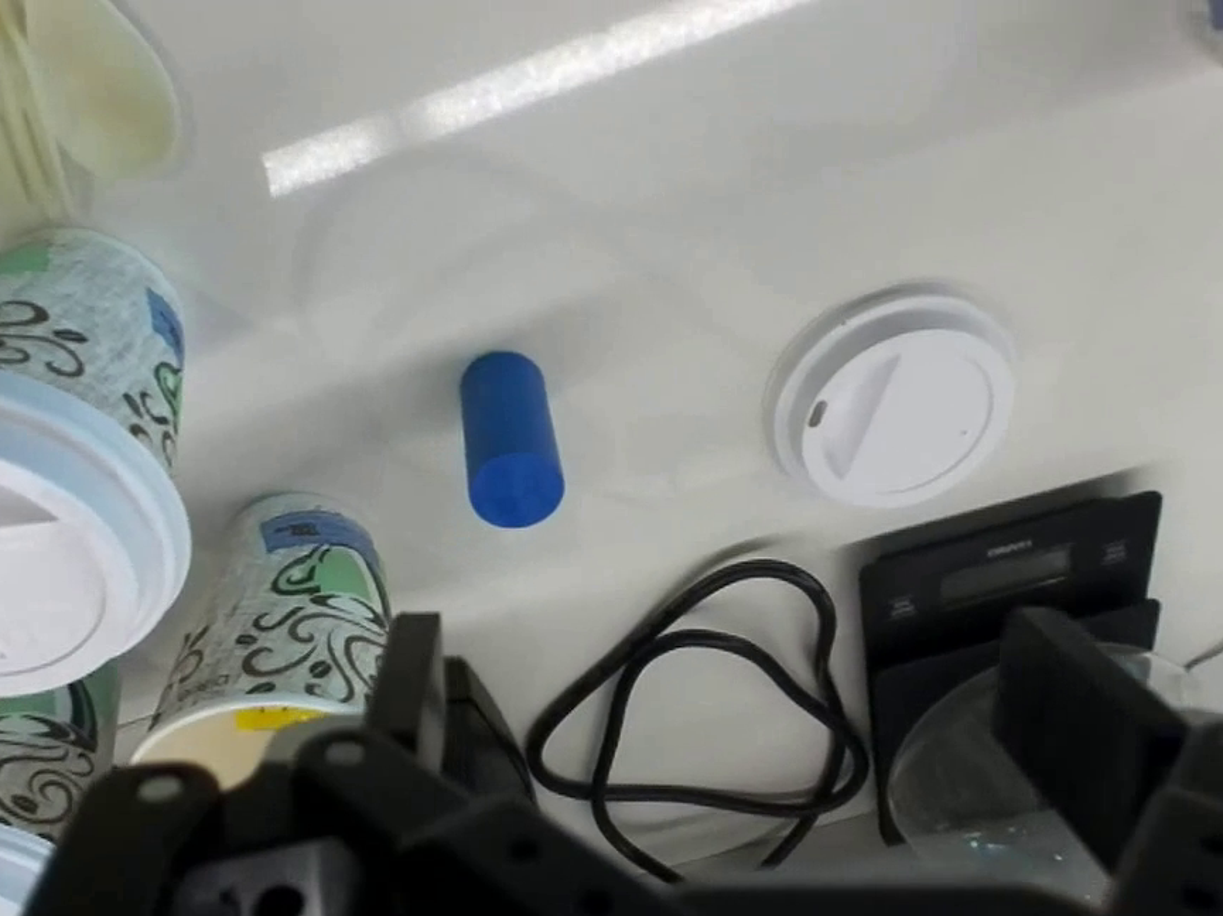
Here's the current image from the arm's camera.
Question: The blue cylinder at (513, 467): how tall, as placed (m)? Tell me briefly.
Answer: Its top is 0.060 m up.

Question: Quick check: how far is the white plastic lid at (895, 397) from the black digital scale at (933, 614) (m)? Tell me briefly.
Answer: Straight line: 0.112 m.

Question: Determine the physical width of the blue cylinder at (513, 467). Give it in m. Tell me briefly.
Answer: That'd be about 0.028 m.

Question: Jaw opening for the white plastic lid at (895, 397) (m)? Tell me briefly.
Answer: About 0.084 m across.

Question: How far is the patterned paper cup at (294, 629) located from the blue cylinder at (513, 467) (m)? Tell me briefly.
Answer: approx 0.082 m

